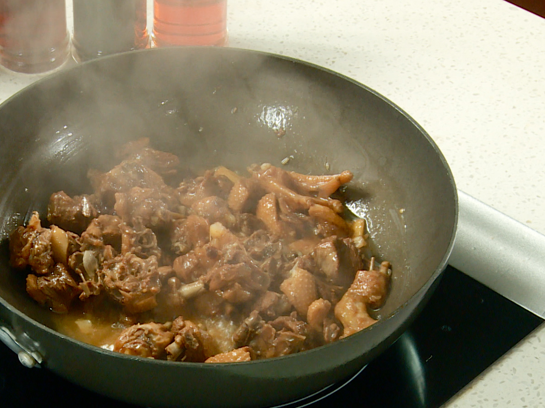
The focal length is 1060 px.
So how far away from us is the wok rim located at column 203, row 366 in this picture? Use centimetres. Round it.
53 cm from the camera.
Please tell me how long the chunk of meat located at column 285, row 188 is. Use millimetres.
72 mm end to end.
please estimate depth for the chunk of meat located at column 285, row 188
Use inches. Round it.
About 29 in.
